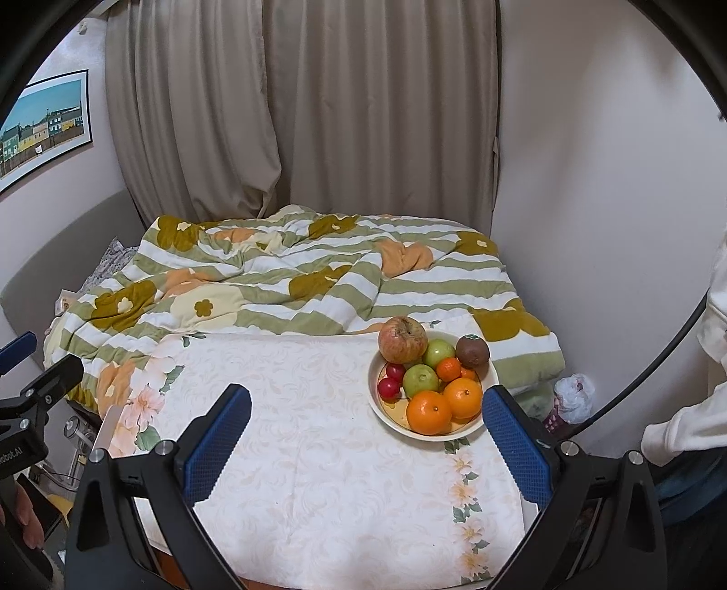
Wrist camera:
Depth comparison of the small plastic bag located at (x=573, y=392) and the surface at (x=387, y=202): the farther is the surface at (x=387, y=202).
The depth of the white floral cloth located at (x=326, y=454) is 33.4 centimetres.
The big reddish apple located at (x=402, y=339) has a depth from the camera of 37.6 centimetres.
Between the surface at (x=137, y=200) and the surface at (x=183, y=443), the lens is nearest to the surface at (x=183, y=443).
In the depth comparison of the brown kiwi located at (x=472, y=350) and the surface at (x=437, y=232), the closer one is the brown kiwi located at (x=472, y=350).
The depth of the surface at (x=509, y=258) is 118.0 centimetres.
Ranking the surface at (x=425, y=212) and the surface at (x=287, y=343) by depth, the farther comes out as the surface at (x=425, y=212).
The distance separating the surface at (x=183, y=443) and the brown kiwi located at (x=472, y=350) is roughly 37.6 centimetres.
